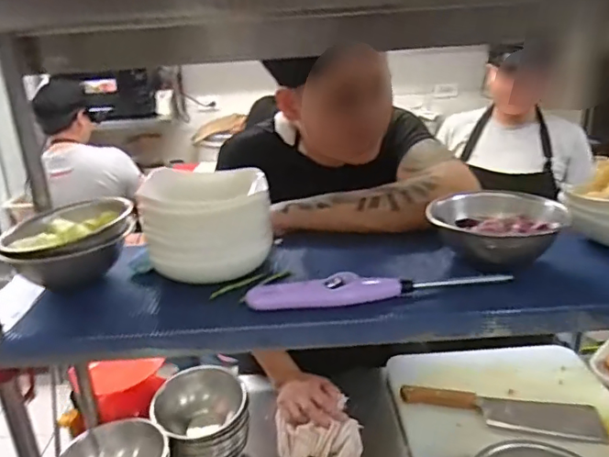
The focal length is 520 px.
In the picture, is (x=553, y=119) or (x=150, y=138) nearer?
(x=553, y=119)

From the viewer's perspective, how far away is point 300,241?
2.454 ft

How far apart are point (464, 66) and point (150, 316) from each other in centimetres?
219.6

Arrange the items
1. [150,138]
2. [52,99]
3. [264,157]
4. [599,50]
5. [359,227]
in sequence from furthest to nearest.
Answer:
[150,138] > [599,50] > [52,99] > [264,157] > [359,227]

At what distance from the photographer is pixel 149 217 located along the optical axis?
56.1cm

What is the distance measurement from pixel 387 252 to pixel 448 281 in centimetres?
12.7

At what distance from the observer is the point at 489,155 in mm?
1453

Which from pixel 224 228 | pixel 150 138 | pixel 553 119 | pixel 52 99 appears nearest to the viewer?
pixel 224 228

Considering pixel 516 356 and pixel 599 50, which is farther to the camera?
pixel 599 50

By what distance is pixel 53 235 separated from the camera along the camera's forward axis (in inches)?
23.70

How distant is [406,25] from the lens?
2.481 feet

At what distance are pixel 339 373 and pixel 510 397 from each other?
0.316m

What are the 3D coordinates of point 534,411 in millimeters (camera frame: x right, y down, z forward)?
(409, 326, 945)

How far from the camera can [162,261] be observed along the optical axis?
0.574 meters

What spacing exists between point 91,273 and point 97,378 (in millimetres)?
342

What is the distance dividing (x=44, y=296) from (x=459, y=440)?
0.687 meters

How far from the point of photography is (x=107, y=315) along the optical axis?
58.5 cm

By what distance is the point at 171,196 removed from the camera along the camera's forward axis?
626 mm

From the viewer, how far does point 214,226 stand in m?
0.577

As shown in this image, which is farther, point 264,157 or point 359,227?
point 264,157

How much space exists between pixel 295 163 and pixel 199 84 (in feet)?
5.333

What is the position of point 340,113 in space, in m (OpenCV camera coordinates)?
(0.054, -0.173, 0.784)

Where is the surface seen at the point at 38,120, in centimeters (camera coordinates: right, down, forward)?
(-82.5, -33.5, 158.0)
